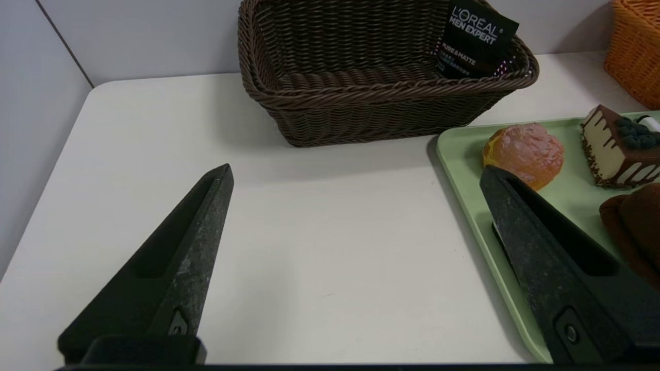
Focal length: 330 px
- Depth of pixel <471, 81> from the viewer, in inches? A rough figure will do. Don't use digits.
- twelve inches
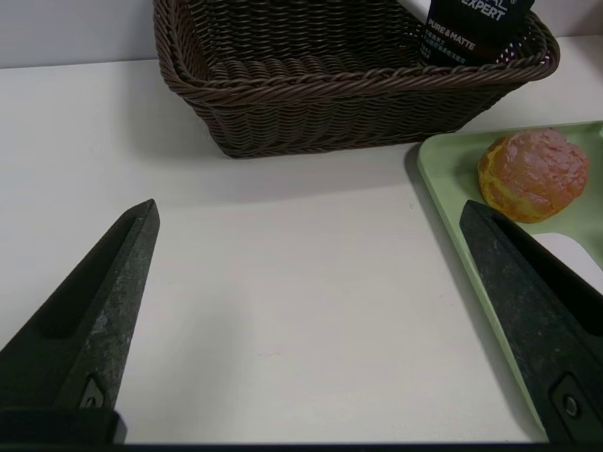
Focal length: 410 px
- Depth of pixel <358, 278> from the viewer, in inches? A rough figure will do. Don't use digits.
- twelve inches
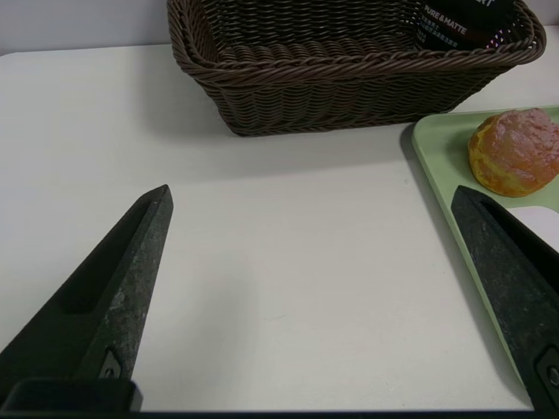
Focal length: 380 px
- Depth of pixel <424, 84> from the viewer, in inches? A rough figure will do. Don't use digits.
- twelve inches
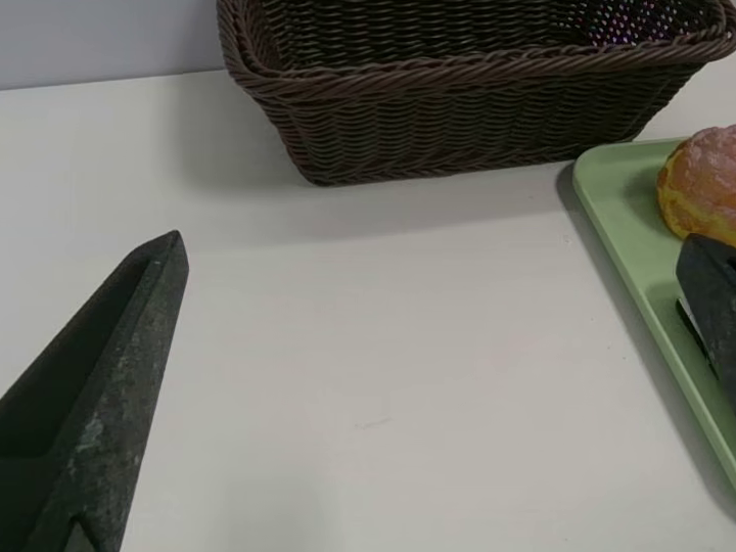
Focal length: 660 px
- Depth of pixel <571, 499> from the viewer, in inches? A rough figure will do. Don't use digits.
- eleven inches
